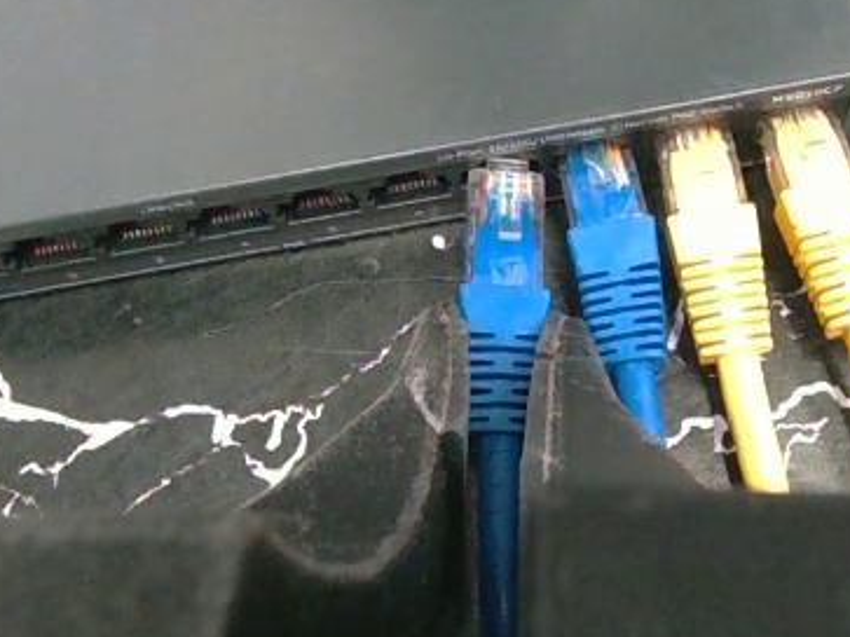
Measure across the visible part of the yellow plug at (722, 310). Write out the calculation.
Physical size ~ 1.1 cm
Endpoints: (688, 315), (767, 304)
Apparent size = sqrt((767 - 688)**2 + (315 - 304)**2) = 80 px
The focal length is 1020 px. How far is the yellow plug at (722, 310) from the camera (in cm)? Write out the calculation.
Depth = focal length * physical size / apparent size = 1020 * 1.1 / 80 = 14.0 cm
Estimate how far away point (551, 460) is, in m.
0.089
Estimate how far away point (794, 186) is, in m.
0.151
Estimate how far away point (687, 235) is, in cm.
15.0
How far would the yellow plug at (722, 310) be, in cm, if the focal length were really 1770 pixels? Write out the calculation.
Depth = focal length * physical size / apparent size = 1770 * 1.1 / 80 = 24.3 cm
